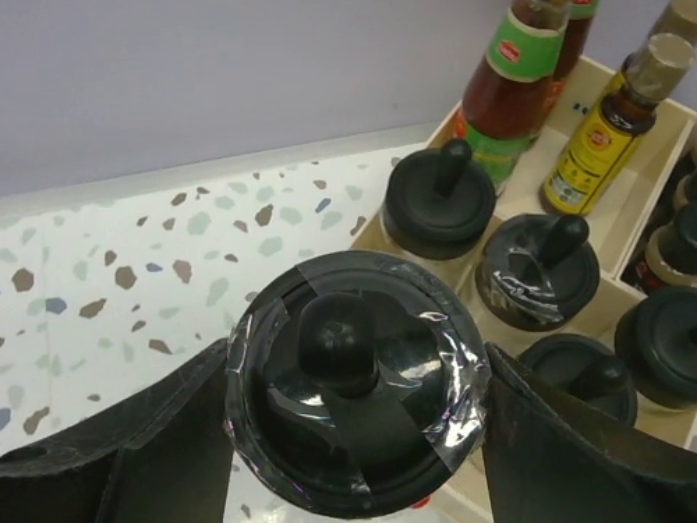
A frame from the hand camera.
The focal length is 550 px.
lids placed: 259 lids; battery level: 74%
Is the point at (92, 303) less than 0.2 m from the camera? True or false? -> false
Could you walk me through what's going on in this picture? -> A gripper with two dark fingers is positioned around a round black lid wrapped in clear tape. Behind it, a cream-colored divided tray holds more containers with black knobbed lids, along with several sauce bottles with green or yellow labels. Everything is set against a speckled surface and a plain pale wall.
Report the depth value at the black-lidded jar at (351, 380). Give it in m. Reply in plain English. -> About 0.103 m.
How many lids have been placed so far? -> So far, 259 lids have been placed.
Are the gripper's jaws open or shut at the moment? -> The jaws are partly open, held apart around a round black lid with a knob.
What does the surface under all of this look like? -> It's a white terrazzo-style surface with brown, pale green and bluish flecks.
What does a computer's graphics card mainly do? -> It mainly handles the work of producing the images shown on the screen.
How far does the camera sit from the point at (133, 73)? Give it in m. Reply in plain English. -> It's about 0.373 m away.
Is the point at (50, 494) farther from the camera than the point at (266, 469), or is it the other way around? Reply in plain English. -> I think the point at (266, 469).
